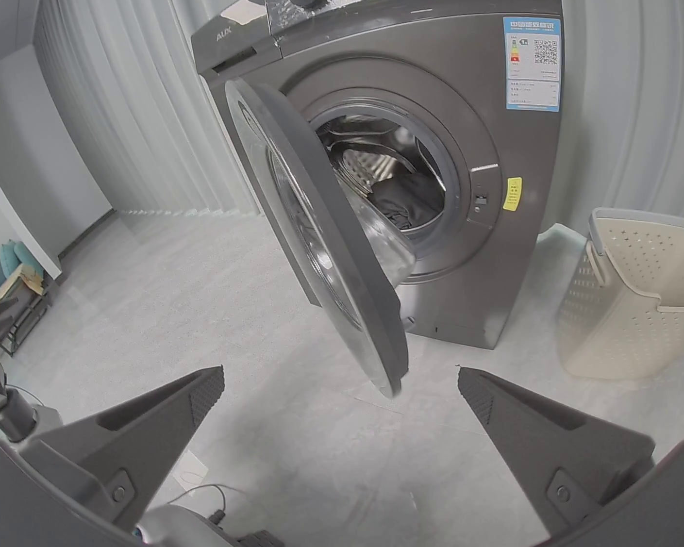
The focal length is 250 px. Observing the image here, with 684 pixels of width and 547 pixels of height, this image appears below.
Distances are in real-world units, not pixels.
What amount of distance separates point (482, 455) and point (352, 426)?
316 millimetres

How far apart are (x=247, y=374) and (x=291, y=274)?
0.443 m

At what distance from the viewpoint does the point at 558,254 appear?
2.503ft

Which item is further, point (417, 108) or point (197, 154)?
point (197, 154)

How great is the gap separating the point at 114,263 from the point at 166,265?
0.811 meters

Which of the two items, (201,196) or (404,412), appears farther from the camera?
(201,196)

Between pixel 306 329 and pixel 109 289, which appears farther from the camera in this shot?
pixel 109 289

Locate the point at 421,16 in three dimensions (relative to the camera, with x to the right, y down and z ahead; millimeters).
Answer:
(95, -289, 192)

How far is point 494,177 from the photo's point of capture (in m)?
0.311

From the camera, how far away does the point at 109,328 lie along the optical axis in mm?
1075

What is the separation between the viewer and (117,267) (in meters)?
1.578

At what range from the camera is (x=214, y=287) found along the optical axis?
1.109 m

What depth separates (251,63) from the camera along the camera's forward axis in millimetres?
317

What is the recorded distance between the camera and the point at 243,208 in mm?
1492

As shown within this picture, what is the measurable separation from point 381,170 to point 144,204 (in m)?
2.645

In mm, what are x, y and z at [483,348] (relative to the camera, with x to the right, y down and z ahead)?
(376, 207, 619)

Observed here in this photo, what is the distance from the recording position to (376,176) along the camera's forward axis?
0.710 m
